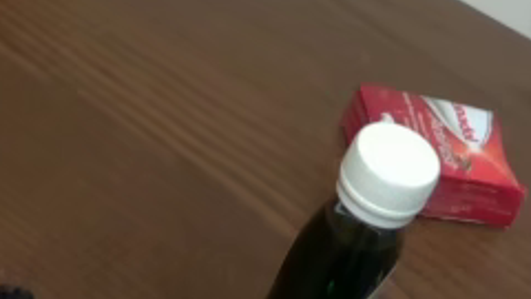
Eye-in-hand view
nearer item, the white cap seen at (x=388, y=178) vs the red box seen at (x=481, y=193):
white cap
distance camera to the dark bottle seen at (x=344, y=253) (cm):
22.8
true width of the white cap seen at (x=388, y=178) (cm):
2.9
